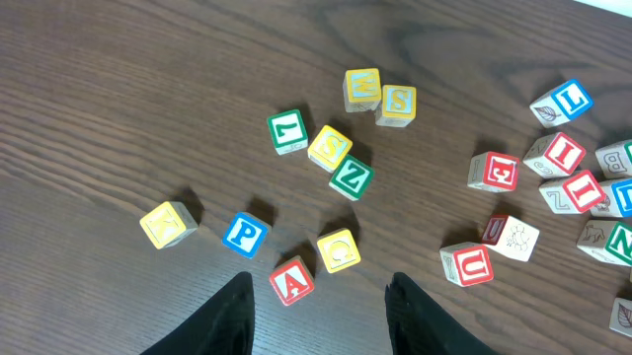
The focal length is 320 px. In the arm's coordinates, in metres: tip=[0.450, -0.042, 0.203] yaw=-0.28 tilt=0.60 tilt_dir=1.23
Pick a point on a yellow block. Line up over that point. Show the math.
Yellow block: pixel (337, 245)
Where the gripper would land: (307, 244)
Offset right in the picture ≈ 0.026 m
Offset up in the picture ≈ 0.001 m
Picture right, in the arm's axes = (cos(yaw), sin(yaw)) = (cos(-0.28), sin(-0.28)) = (0.961, -0.276)
Picture up, in the arm's axes = (-sin(yaw), cos(yaw)) = (0.276, 0.961)
Move = offset right * picture right + offset up * picture up = 0.026 * (0.961, -0.276) + 0.001 * (0.276, 0.961) = (0.025, -0.006) m
Goal = tip + move = (0.450, -0.042) + (0.025, -0.006) = (0.475, -0.048) m
Length of the move = sqrt(0.025^2 + (-0.006)^2) = 0.026 m
Lined up to begin with (within 0.02 m)? 0.026 >= 0.02, so no
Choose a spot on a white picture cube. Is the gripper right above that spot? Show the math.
White picture cube: pixel (554, 157)
Where the gripper would land: (307, 244)
Offset right in the picture ≈ 0.221 m
Offset up in the picture ≈ 0.079 m
Picture right, in the arm's axes = (cos(yaw), sin(yaw)) = (cos(-0.28), sin(-0.28)) = (0.961, -0.276)
Picture up, in the arm's axes = (-sin(yaw), cos(yaw)) = (0.276, 0.961)
Move = offset right * picture right + offset up * picture up = 0.221 * (0.961, -0.276) + 0.079 * (0.276, 0.961) = (0.234, 0.015) m
Goal = tip + move = (0.450, -0.042) + (0.234, 0.015) = (0.684, -0.027) m
Length of the move = sqrt(0.234^2 + 0.015^2) = 0.234 m
Lined up (within 0.02 m)? 0.234 >= 0.02, so no
